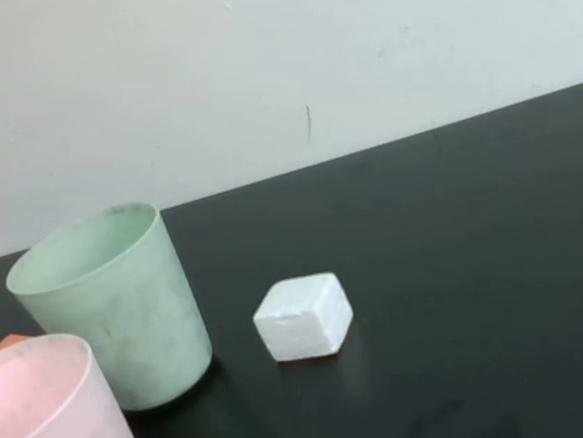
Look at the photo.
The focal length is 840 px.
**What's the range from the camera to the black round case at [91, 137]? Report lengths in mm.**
No black round case in view, so I can't say.

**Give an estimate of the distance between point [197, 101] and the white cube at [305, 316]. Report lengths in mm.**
Just about 297 mm.

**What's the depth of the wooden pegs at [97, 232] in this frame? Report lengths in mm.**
The camera can't see the wooden pegs from here.

